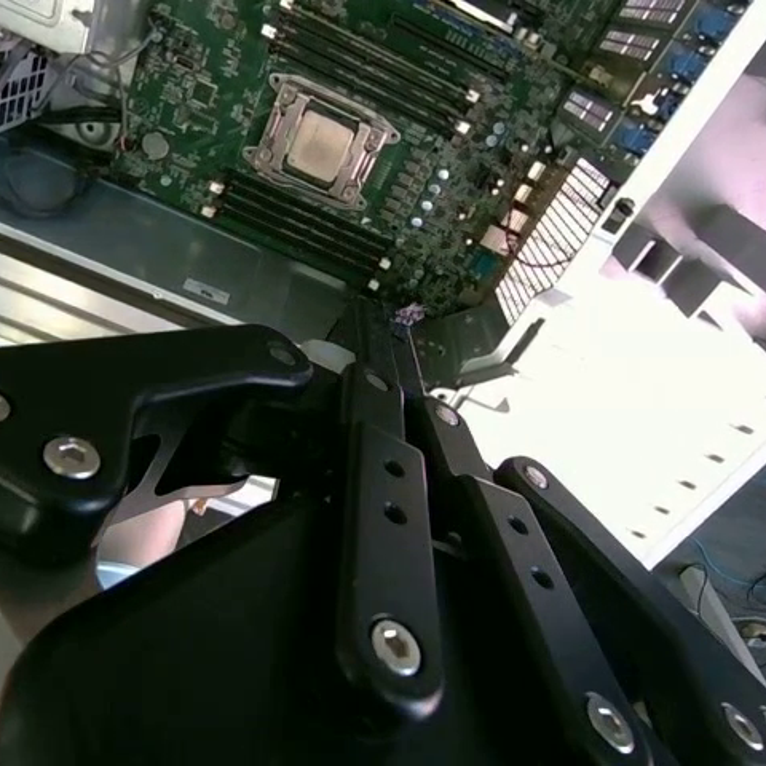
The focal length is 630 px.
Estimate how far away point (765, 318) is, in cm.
54.0
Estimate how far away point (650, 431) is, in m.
0.622
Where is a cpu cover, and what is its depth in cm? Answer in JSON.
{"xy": [270, 147], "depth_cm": 47.2}
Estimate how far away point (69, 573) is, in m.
0.072
